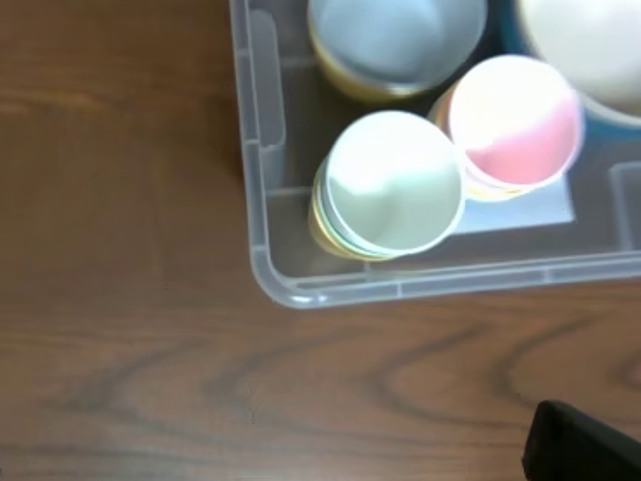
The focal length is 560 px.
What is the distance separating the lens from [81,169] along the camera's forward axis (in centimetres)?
40.8

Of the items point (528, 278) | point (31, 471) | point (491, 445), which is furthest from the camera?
point (491, 445)

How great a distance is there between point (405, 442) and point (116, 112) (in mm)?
331

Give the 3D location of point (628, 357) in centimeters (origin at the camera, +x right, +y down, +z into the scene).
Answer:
(23.3, 9.0, 46.0)

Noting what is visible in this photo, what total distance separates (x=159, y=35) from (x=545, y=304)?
368mm

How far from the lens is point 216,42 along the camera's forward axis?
43.9cm

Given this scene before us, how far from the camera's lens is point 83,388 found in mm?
389

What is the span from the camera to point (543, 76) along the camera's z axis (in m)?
0.336

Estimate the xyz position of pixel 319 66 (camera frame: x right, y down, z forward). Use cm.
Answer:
(-0.2, -13.9, 44.8)

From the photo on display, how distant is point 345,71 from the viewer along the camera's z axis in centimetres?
38.4

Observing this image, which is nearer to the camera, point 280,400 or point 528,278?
point 528,278

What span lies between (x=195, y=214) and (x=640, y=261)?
0.284 meters

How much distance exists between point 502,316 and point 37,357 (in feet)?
1.148

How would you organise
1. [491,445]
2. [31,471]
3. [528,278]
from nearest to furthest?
[528,278] < [31,471] < [491,445]

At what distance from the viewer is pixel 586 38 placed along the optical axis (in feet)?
1.500

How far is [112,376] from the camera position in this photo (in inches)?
15.48

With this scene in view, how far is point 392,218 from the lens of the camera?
13.37 inches

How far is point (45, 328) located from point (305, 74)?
0.278m

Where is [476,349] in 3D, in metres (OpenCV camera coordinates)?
(0.116, 0.082, 0.441)

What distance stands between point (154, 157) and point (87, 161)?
5.2cm

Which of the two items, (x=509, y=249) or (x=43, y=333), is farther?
(x=509, y=249)

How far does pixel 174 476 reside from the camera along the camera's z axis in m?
0.391
